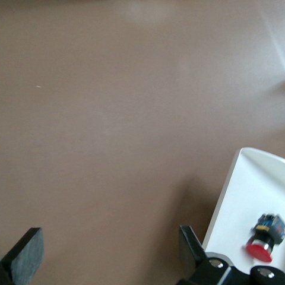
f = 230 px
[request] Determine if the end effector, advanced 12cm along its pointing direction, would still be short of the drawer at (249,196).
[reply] Yes
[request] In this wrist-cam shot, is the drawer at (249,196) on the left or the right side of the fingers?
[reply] Confirmed: right.
